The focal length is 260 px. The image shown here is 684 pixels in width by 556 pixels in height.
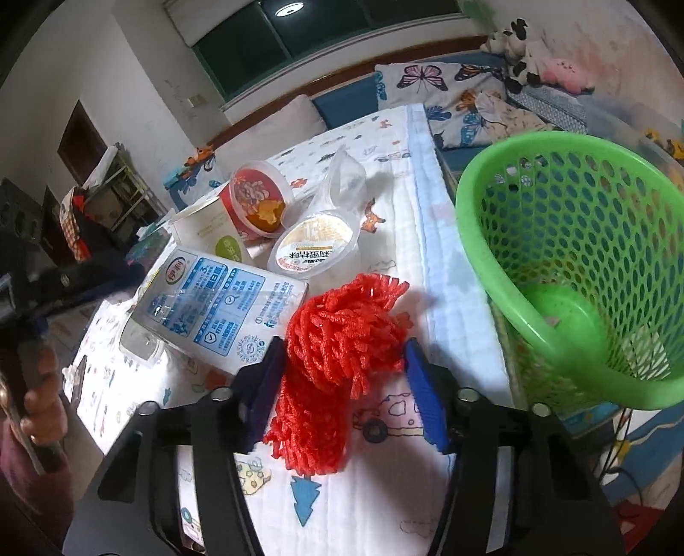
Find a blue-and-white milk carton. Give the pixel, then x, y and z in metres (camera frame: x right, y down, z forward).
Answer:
(214, 312), at (-0.074, 0.020, 0.136)

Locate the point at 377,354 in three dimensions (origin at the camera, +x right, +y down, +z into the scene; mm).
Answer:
(14, 32, 106)

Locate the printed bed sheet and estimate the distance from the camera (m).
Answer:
[385,492], 0.089 m

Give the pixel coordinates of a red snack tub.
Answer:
(257, 200)

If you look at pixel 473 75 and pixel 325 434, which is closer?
pixel 325 434

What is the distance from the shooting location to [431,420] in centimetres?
7.3

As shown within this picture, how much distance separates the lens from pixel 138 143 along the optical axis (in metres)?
1.348

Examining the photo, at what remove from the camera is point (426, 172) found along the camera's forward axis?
0.242m

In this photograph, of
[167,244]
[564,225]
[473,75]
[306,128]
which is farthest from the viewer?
[306,128]

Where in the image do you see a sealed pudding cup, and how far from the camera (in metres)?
(314,249), 0.178 metres

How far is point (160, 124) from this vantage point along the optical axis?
126.6 centimetres

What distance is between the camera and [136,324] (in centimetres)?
18.2

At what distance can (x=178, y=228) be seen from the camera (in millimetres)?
181

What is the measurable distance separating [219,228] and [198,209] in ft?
0.079

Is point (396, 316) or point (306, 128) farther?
point (306, 128)

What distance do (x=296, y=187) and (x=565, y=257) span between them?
398 mm

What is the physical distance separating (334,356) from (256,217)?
0.655 feet

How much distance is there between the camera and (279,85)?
1.579 meters

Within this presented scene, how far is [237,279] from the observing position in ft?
0.482

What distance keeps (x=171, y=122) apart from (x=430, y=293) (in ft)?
6.430

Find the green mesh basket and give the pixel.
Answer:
[577, 264]

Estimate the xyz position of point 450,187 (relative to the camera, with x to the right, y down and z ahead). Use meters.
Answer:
(0.095, -0.080, 0.213)
